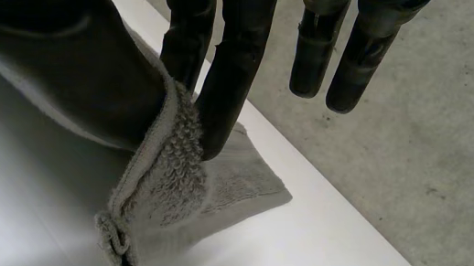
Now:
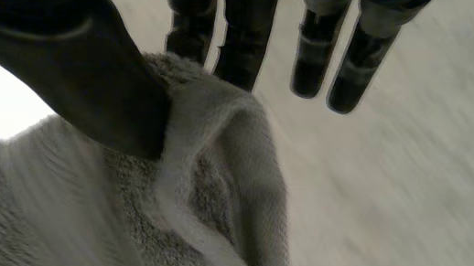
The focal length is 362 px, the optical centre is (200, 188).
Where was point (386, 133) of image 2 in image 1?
[473, 72]
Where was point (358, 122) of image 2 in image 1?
[440, 64]
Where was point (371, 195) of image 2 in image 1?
[456, 138]
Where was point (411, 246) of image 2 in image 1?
out of view
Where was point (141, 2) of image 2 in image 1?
out of view
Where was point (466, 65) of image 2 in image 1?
out of view
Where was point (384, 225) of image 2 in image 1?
[471, 168]
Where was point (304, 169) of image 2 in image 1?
[380, 118]
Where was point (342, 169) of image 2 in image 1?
[423, 114]
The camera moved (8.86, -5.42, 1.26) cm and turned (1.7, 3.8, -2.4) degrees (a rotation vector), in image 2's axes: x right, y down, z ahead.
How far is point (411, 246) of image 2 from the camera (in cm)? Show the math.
Same point in image 1: out of view, so can't triangulate
Depth by eye ≈ 53.8 cm
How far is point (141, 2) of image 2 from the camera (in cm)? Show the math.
Same point in image 1: out of view, so can't triangulate
Depth by eye ≈ 71.3 cm
